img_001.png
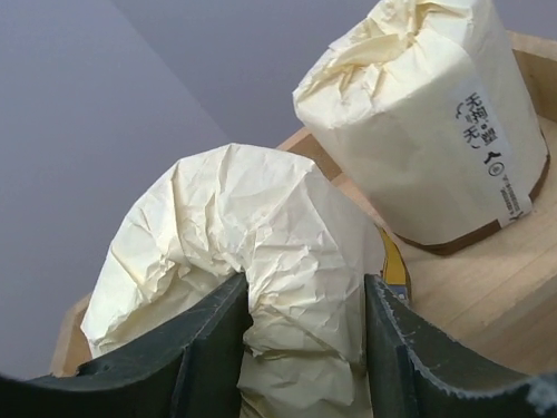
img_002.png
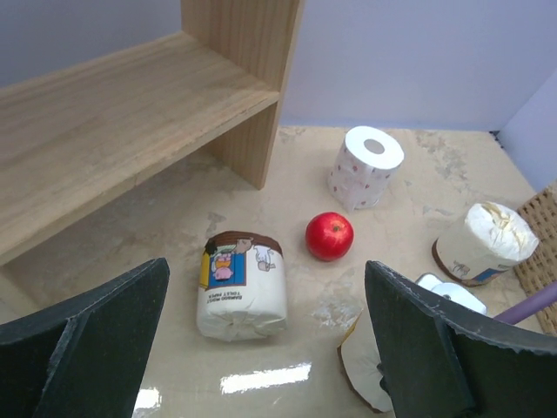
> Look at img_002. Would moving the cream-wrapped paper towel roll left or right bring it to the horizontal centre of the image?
left
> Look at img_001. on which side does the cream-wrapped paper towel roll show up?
right
